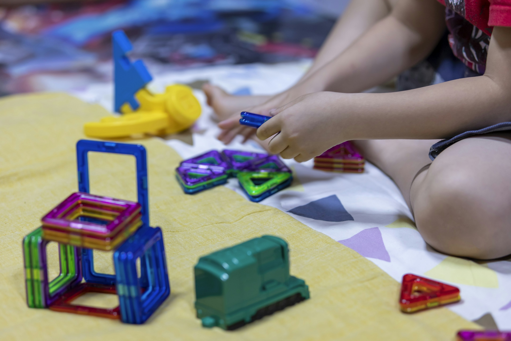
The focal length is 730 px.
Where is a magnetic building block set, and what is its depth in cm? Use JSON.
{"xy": [104, 235], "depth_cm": 60.0}
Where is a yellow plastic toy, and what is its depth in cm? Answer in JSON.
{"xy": [151, 115], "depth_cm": 99.8}
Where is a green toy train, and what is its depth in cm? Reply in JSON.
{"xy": [245, 282], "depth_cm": 61.7}
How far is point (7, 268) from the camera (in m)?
0.70
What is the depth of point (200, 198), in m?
0.83
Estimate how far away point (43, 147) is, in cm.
95.1
